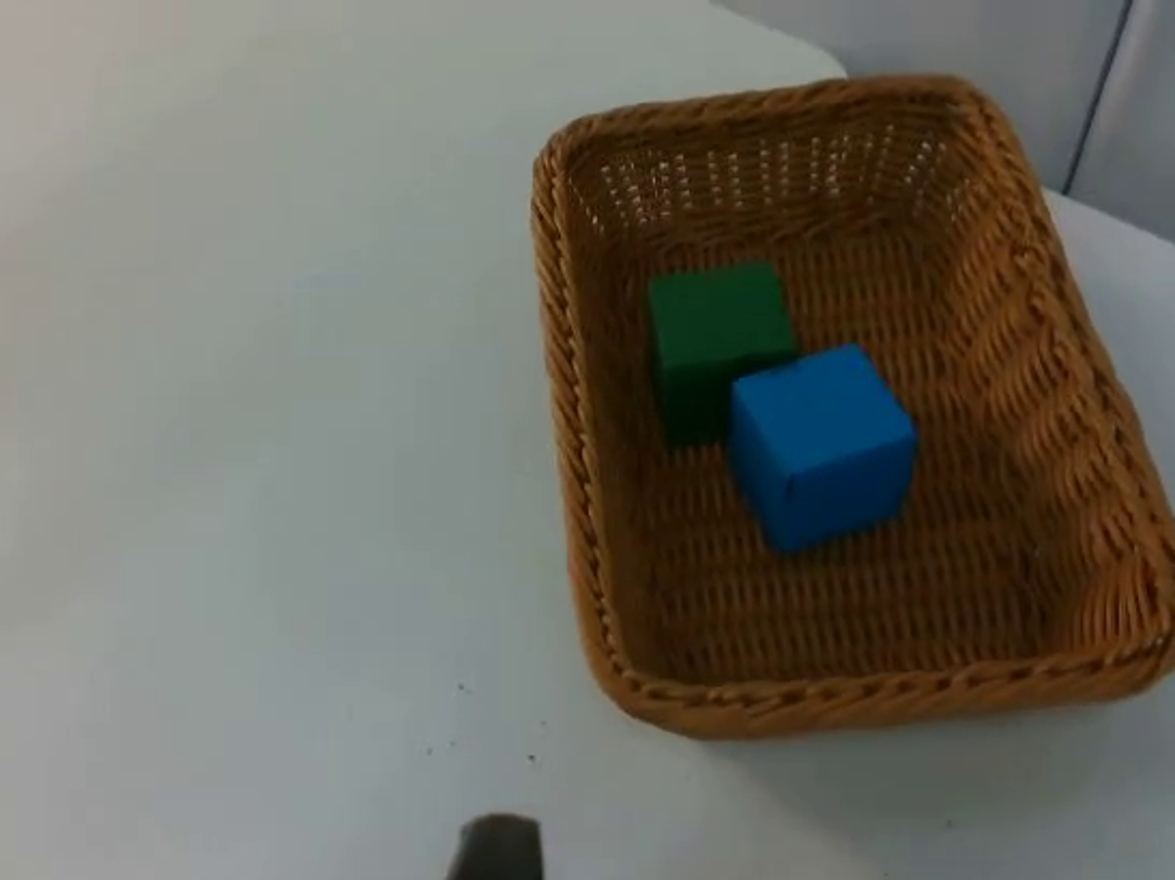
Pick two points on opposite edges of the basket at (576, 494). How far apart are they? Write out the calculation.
Real span ≈ 19.7 cm
Opposite edges: (554, 438), (1113, 375)
Span in the image = √((1113 - 554)² + (438 - 375)²) = 563 px
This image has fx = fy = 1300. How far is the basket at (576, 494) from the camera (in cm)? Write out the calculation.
Distance = focal length × real span / span in the image = 1300 × 19.7 / 563 = 45.5 cm
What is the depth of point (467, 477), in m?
0.552
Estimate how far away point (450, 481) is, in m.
0.552
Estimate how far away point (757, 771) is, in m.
0.469
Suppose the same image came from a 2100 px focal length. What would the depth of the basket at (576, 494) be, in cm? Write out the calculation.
Distance = focal length × real span / span in the image = 2100 × 19.7 / 563 = 73.5 cm
